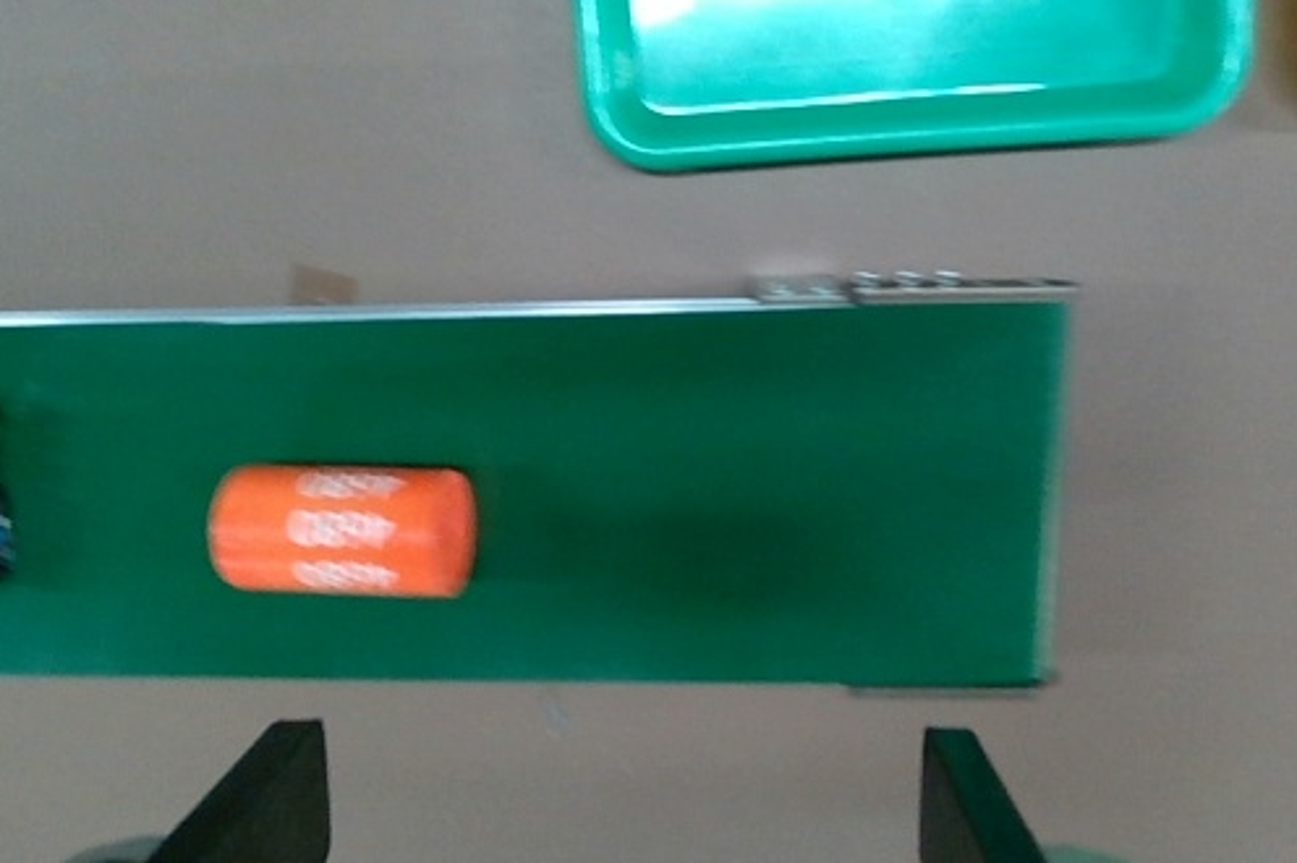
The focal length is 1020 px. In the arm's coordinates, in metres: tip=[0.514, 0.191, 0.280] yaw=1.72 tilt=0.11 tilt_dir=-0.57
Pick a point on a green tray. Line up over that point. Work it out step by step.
Green tray: at (736, 487)
Where the gripper would land: (708, 431)
Gap right in the image ≈ 0.010 m
Gap up in the image ≈ -0.022 m
Image right, in the arm's axes = (cos(yaw), sin(yaw)) = (cos(1.72), sin(1.72)) = (-0.149, 0.989)
Image up, in the arm's axes = (-sin(yaw), cos(yaw)) = (-0.989, -0.149)
Move = gap right × image right + gap up × image up = 0.010 × (-0.149, 0.989) + (-0.022) × (-0.989, -0.149) = (0.020, 0.013) m
New position = tip + move = (0.514, 0.191) + (0.020, 0.013) = (0.534, 0.204) m
Distance to move = √(0.020² + 0.013²) = 0.024 m
Already lined up (within 0.02 m)? 0.024 ≥ 0.02, so no
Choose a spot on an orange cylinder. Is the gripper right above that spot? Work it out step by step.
Orange cylinder: at (294, 526)
Where the gripper would land: (708, 431)
Gap right in the image ≈ -0.143 m
Gap up in the image ≈ -0.026 m
Image right, in the arm's axes = (cos(yaw), sin(yaw)) = (cos(1.72), sin(1.72)) = (-0.149, 0.989)
Image up, in the arm's axes = (-sin(yaw), cos(yaw)) = (-0.989, -0.149)
Move = gap right × image right + gap up × image up = -0.143 × (-0.149, 0.989) + (-0.026) × (-0.989, -0.149) = (0.047, -0.138) m
New position = tip + move = (0.514, 0.191) + (0.047, -0.138) = (0.561, 0.053) m
Distance to move = √(0.047² + (-0.138)²) = 0.146 m
Lined up (within 0.02 m)? 0.146 ≥ 0.02, so no
